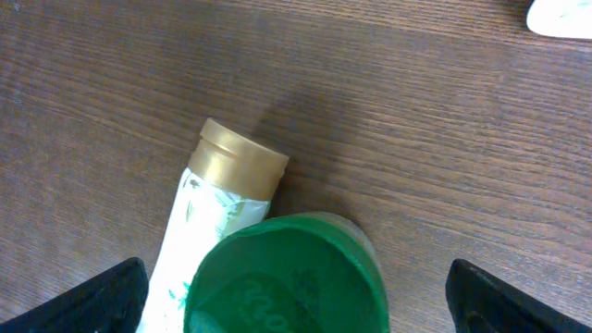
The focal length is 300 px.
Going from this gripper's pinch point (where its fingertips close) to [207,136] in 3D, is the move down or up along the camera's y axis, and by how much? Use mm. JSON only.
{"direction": "up", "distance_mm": 49}

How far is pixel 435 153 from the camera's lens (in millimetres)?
163

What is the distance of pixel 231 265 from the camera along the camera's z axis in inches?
3.75

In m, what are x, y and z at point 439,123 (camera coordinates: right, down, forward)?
(0.080, -0.023, 0.164)

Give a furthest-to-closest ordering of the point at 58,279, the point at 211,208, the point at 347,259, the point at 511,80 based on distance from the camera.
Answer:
the point at 58,279
the point at 511,80
the point at 211,208
the point at 347,259

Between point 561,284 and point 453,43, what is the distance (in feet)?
0.437

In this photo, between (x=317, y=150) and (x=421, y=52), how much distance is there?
0.266ft

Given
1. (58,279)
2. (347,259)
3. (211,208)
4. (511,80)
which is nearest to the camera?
(347,259)

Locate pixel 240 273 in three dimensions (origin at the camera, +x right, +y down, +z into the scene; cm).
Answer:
(-1.7, 3.4, 9.4)

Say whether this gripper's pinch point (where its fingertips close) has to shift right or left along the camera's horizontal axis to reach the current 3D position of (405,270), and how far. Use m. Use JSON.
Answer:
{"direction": "right", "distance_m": 0.060}

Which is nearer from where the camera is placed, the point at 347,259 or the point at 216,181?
the point at 347,259

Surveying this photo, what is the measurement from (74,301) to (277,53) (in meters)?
0.165

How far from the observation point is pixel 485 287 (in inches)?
2.98

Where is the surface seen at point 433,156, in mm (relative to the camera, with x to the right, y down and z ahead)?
(76, -5, 163)

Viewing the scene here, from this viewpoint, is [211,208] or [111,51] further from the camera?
[111,51]

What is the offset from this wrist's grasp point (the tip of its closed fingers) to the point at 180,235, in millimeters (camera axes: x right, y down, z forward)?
(-54, -2, 48)

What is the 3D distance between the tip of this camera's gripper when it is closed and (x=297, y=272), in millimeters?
5

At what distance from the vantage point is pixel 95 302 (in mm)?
73

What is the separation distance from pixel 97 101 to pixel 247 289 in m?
0.202

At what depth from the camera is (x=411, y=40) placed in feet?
0.565

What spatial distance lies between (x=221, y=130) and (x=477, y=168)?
0.435 ft

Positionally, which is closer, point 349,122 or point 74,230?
point 349,122

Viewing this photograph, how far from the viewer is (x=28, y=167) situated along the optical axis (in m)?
0.230

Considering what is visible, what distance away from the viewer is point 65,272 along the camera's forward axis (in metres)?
0.211

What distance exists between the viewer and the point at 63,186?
22.0cm

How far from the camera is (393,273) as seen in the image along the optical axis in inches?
6.33

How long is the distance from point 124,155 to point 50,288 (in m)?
0.109
